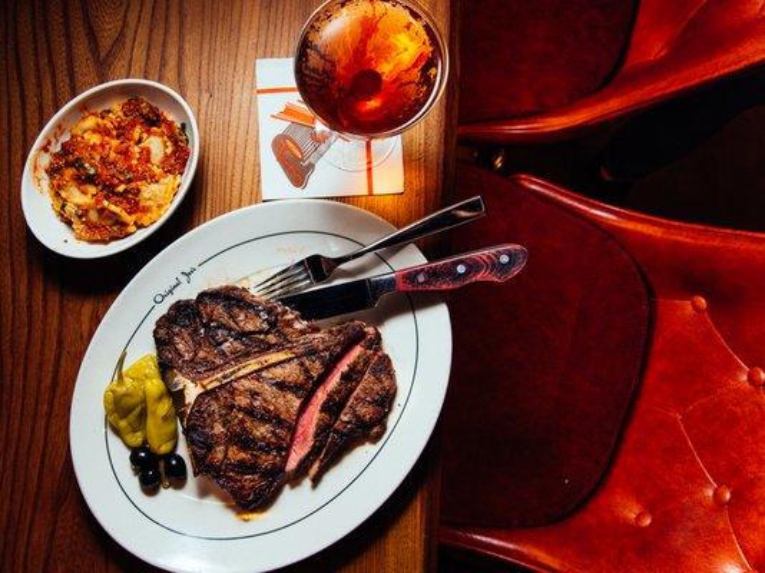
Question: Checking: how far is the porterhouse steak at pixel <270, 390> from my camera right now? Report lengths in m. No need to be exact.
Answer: 0.92 meters

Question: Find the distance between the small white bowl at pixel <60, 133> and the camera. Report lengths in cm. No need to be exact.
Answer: 94 centimeters

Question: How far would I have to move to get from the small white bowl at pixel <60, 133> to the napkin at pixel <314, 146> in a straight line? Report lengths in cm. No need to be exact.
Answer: 21 centimeters

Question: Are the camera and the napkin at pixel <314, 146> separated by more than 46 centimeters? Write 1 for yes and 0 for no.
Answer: 1

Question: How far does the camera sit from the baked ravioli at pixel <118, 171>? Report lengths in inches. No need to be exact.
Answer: 37 inches

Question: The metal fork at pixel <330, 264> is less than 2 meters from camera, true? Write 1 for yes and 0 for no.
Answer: 1

